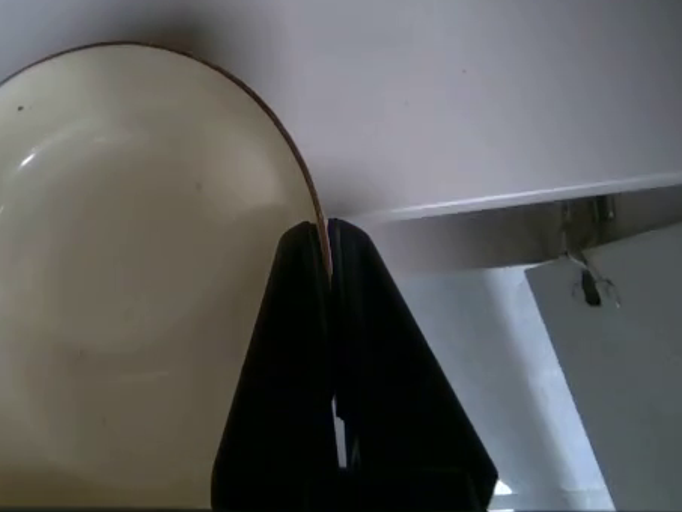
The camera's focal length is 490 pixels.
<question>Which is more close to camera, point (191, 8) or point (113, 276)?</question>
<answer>Point (113, 276)</answer>
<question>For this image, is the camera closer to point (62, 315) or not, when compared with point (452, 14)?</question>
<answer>Yes</answer>
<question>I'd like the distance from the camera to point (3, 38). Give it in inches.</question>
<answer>8.6 in</answer>
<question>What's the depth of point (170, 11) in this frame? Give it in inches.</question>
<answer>8.3 in</answer>
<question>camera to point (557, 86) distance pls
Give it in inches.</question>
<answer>7.8 in</answer>
